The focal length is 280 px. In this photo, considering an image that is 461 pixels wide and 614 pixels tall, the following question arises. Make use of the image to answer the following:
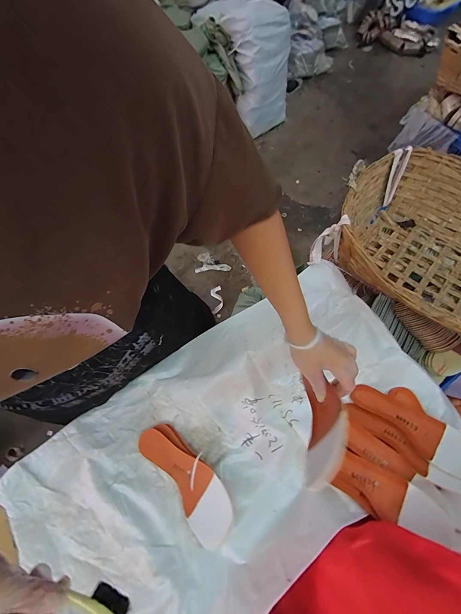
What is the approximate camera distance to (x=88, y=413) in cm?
62.9

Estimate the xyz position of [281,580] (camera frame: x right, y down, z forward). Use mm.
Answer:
(85, 459, 468)

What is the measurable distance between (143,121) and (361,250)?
0.547 meters

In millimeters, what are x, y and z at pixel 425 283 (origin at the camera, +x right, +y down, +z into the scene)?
(526, -63, 754)

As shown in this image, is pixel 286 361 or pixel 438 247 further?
pixel 438 247

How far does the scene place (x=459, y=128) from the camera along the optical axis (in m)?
1.414

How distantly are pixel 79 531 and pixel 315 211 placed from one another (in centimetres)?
190.0

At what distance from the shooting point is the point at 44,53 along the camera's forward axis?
0.505 ft

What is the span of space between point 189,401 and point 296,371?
0.822 ft

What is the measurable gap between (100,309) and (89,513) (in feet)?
1.791

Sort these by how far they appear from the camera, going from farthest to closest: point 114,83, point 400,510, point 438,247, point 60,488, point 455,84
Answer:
point 455,84
point 438,247
point 60,488
point 400,510
point 114,83

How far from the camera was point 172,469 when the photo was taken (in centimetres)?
58.3

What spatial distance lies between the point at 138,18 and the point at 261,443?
65.5 cm

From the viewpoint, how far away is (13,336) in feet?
0.708

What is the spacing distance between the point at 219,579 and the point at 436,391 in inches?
22.13

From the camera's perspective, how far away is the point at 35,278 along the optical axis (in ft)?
0.658

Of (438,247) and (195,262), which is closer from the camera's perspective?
(438,247)

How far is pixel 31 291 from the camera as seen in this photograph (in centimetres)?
20.4

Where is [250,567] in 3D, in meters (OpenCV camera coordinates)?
(0.037, 0.476, 0.511)

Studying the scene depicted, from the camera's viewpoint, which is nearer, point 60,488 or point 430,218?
point 60,488

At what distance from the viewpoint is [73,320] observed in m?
0.243

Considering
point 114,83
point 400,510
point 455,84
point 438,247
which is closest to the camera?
point 114,83

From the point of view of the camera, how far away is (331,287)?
2.207 feet
